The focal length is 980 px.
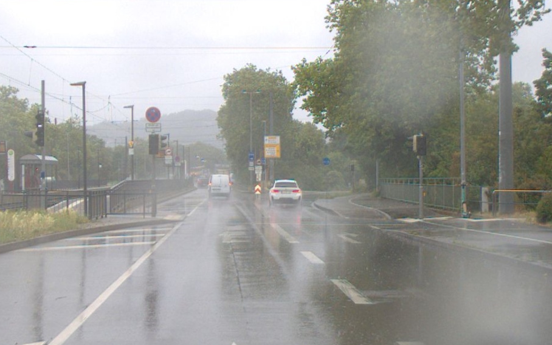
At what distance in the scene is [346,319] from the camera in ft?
36.0

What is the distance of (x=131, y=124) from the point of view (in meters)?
37.7

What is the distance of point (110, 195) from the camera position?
35.8 metres

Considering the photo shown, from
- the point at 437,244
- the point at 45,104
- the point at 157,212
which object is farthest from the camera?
the point at 157,212

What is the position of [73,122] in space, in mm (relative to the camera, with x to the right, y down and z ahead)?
(-7708, -1803, 37278)

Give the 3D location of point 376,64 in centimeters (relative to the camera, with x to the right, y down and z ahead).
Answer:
(659, -676, 6484)

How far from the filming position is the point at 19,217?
89.6 ft

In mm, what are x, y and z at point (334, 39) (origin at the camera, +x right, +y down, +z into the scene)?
(4156, -8932, 69434)

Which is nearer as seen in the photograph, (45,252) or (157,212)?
(45,252)

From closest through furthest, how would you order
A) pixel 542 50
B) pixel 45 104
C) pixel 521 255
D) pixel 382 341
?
pixel 382 341, pixel 521 255, pixel 45 104, pixel 542 50

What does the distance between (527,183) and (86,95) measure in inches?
634

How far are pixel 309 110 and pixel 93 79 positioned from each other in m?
34.8

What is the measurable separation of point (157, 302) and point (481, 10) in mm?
22415

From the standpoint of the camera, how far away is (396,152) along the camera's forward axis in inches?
2623

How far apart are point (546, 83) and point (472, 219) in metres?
14.5

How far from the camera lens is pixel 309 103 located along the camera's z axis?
2618 inches

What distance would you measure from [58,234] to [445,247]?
9.40 metres

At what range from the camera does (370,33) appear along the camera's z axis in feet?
211

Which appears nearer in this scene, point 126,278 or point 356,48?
point 126,278

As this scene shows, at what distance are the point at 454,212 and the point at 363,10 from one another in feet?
96.2

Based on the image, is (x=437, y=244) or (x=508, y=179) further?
(x=508, y=179)

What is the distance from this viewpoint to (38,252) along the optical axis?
66.5 ft

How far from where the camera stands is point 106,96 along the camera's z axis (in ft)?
123
